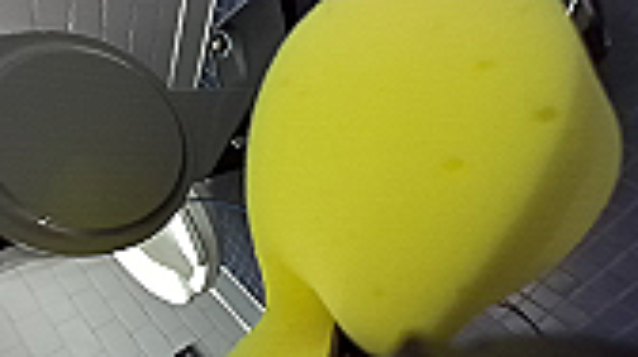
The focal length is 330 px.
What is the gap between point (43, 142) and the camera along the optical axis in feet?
0.588

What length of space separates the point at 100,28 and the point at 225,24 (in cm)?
61.6

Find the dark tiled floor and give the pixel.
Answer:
(579, 275)

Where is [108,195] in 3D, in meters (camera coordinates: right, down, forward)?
(-0.122, 0.009, 0.200)

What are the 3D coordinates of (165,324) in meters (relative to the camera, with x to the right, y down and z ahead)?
(-0.517, 0.512, 1.178)

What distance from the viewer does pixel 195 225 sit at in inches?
29.30

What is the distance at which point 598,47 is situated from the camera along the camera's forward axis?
0.435 m

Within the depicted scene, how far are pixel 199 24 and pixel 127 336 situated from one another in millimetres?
1106

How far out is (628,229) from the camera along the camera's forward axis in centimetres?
63.8

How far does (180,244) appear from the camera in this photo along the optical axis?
0.826m

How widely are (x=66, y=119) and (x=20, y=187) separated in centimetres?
4.3

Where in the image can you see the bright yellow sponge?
(427, 161)

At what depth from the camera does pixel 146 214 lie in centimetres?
21.3

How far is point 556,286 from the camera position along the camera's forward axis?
0.730 meters

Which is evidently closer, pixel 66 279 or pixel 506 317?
pixel 506 317

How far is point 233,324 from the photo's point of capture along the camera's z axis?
1231 millimetres

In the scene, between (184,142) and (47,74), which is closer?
(47,74)

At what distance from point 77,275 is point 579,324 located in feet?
5.041

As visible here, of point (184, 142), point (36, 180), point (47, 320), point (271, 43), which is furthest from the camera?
point (47, 320)
